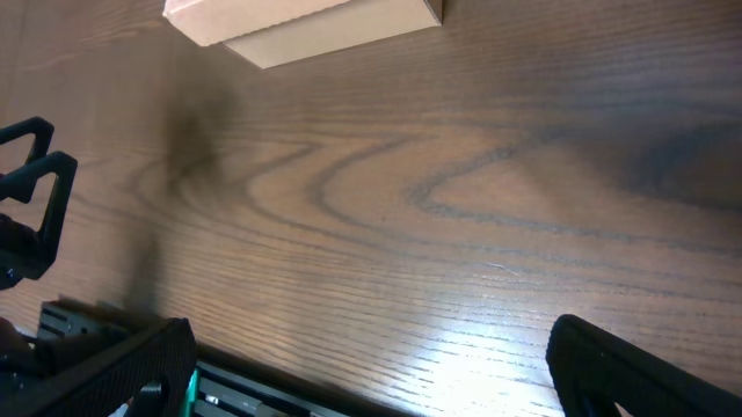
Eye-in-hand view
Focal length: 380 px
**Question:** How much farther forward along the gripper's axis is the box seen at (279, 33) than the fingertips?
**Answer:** Looks like 266 millimetres.

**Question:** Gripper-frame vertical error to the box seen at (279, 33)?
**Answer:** Go 74 millimetres up.

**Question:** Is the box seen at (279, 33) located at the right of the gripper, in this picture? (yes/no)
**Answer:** no

